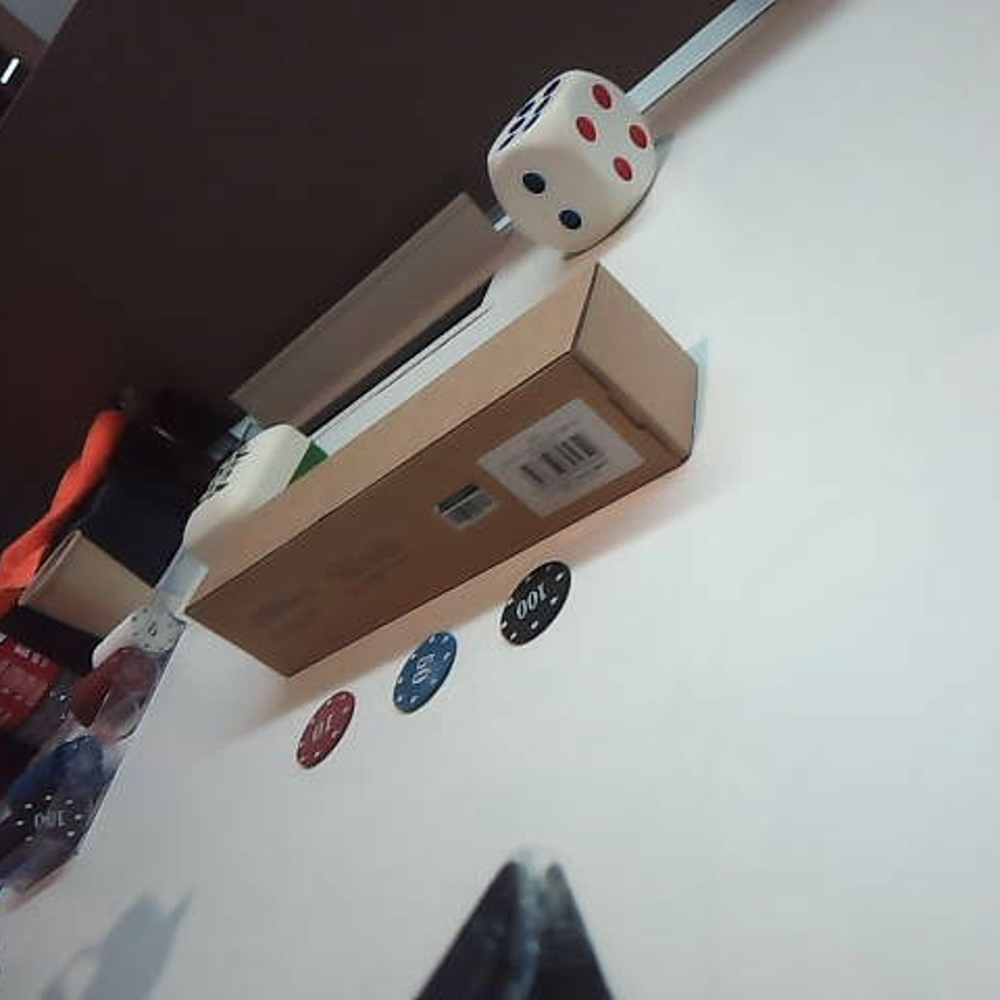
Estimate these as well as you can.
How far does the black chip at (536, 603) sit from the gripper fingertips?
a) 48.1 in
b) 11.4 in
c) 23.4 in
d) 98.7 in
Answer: b
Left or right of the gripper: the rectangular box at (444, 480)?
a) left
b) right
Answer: a
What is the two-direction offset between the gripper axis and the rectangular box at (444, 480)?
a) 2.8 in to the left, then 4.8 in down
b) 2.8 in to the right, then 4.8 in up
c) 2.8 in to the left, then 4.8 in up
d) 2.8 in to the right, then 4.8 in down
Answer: a
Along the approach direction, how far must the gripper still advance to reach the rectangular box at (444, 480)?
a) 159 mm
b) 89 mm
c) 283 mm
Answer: c
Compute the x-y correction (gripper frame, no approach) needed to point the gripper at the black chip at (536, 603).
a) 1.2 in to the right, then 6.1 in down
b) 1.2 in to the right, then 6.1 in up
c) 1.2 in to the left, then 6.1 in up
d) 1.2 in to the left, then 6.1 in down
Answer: d
